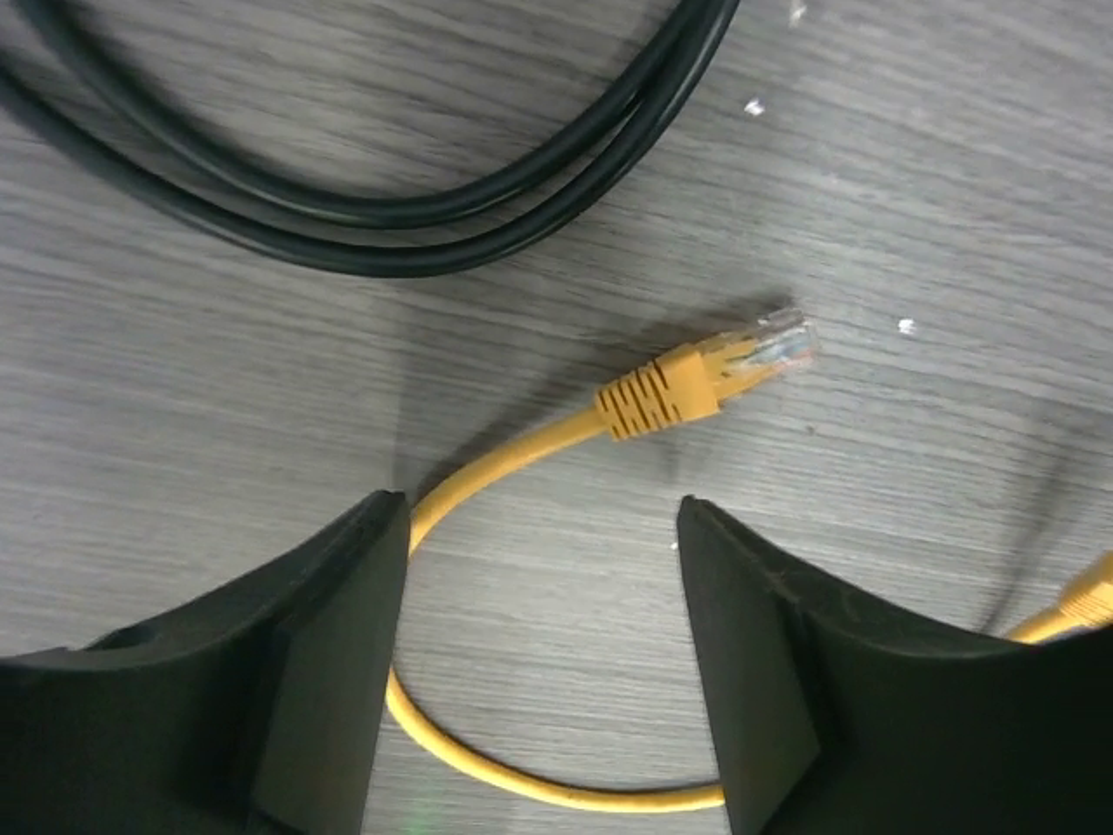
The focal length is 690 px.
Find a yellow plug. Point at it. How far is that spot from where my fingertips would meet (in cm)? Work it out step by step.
Where the fingertips would meet: pixel (542, 505), depth ≈ 14.9 cm
Yellow plug: pixel (686, 383), depth ≈ 13.0 cm
Forward = object depth − fingertip depth = 13.0 − 14.9 = -1.9 cm
Right of the fingertips ≈ 2.8 cm
Down from the fingertips ≈ -2.5 cm
Straight-line distance = √(forward² + right² + down²) = √((-1.9)² + 2.8² + (-2.5)²) = 4.2 cm
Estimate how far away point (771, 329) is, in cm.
13.1
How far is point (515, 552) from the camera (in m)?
0.170
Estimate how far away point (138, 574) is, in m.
0.168
